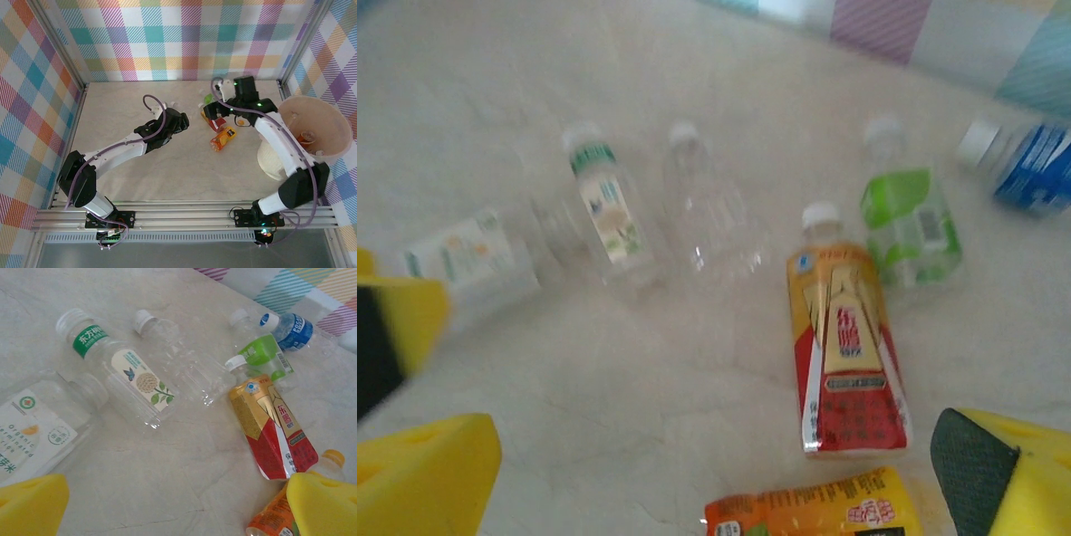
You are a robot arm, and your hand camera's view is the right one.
fingers -> the orange bottle at <814, 514>: lateral, vertical, depth?
0.060 meters to the right; 0.169 meters down; 0.098 meters forward
If we only count the gripper's forward direction, how far is the red-and-gold bottle at <842, 347> from the fingertips?
0.161 meters
Left of the end effector or right of it, where's the red-and-gold bottle at <842, 347>?
right
